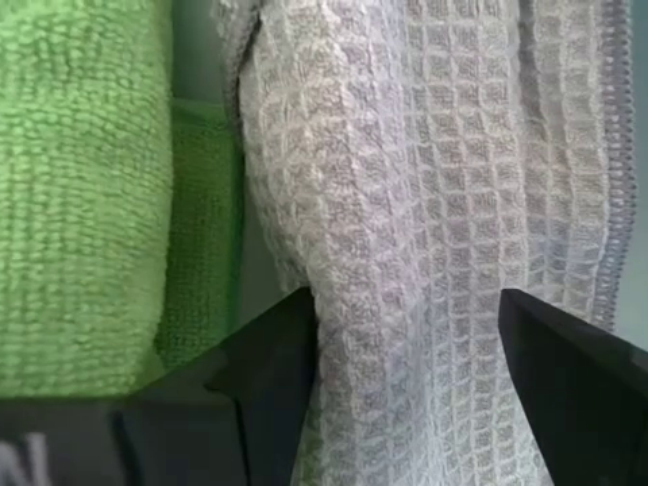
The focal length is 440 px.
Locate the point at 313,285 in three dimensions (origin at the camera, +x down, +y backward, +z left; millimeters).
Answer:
(9, -92, 2)

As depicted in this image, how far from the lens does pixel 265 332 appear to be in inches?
3.18

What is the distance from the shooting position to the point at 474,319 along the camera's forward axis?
0.398 ft

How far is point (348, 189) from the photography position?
89 mm

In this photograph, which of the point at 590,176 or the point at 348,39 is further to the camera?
the point at 590,176

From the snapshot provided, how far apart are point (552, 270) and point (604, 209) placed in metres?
0.02

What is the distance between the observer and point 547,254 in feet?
0.42

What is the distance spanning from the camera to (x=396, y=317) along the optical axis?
0.09 m

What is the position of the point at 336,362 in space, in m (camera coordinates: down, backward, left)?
(0.025, -0.091, -0.003)

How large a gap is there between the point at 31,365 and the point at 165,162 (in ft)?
0.13

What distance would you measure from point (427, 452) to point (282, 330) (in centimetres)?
6.2

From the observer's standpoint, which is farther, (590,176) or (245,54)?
(590,176)

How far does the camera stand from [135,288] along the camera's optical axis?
8.0 cm

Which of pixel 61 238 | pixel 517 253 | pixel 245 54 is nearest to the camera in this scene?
pixel 61 238

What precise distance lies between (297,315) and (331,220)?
0.067 ft

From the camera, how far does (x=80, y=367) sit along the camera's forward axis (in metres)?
0.07

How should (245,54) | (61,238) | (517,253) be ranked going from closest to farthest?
(61,238) < (245,54) < (517,253)

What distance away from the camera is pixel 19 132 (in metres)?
0.07

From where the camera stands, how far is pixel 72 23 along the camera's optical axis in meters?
0.08

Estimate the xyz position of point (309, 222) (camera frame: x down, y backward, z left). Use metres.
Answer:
(-0.004, -0.091, 0.003)

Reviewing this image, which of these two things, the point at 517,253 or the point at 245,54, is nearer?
the point at 245,54

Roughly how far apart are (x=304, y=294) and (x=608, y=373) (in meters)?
0.06
